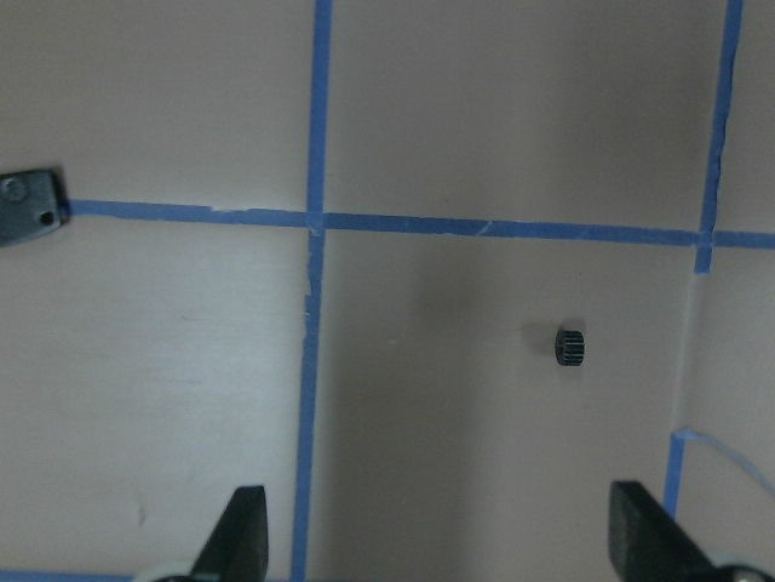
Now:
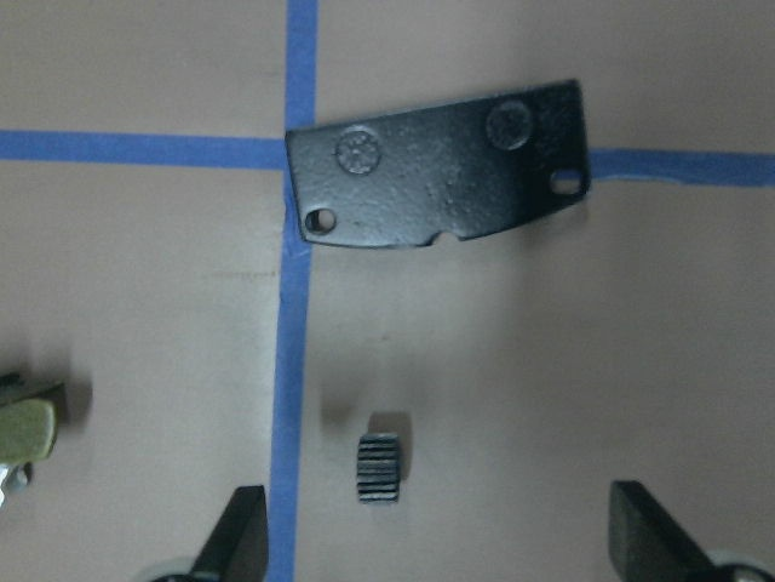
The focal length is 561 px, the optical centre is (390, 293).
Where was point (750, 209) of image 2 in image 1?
[153, 230]
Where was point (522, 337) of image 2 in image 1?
[47, 296]
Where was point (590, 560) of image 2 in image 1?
[95, 413]
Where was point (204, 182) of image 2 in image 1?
out of view
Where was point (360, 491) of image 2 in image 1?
out of view
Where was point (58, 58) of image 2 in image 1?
out of view
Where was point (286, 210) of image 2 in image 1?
out of view
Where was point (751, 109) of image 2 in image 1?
[148, 180]
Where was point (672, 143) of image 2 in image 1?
[112, 197]
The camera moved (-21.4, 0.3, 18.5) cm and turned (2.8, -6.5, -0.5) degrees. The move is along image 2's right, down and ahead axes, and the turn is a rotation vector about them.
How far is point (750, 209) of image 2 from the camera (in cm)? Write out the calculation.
In image 1: (153, 230)
Lens distortion: small
Corrected for the turn = (153, 230) rotated by (-2.8, 6.5, 0.5) degrees = (226, 258)
Shift in x = 226 - 750 = -524 px
Pixels from centre = 226 - 390 = -164 px
Depth = (focal length * move right - pixels from centre * move ahead) / shift = (561 * (-21.4) - (-164) * 18.5) / (-524) = (-12005.4 - (-3034)) / (-524) = -8971.4 / (-524) = 17.1 cm
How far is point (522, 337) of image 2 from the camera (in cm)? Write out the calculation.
In image 1: (47, 296)
Lens distortion: small
Corrected for the turn = (47, 296) rotated by (-2.8, 6.5, 0.5) degrees = (129, 320)
Shift in x = 129 - 522 = -393 px
Pixels from centre = 129 - 390 = -261 px
Depth = (focal length * move right - pixels from centre * move ahead) / shift = (561 * (-21.4) - (-261) * 18.5) / (-393) = (-12005.4 - (-4828.5)) / (-393) = -7176.9 / (-393) = 18.3 cm
